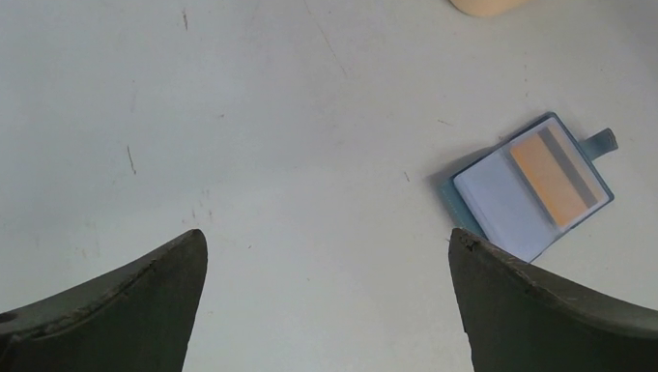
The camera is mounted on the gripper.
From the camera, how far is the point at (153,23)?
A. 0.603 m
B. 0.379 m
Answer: B
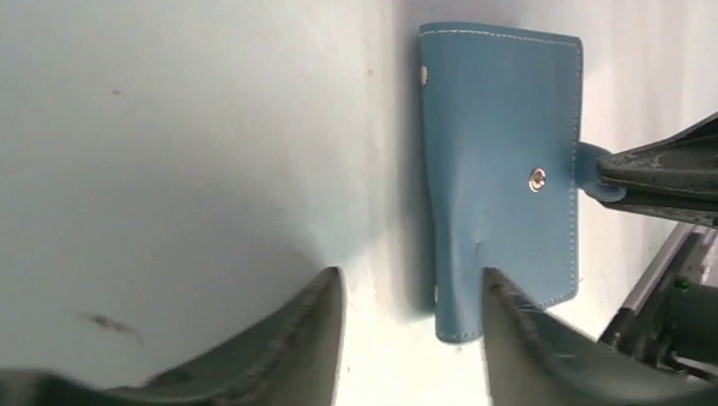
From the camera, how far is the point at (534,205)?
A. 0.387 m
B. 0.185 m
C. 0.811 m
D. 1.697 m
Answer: B
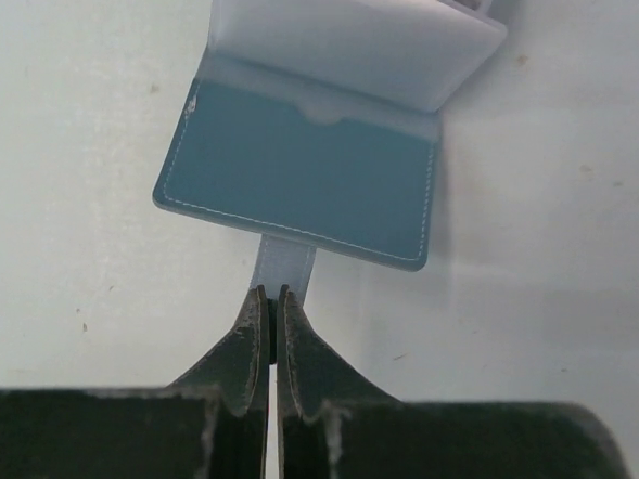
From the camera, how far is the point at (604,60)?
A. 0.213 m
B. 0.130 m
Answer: A
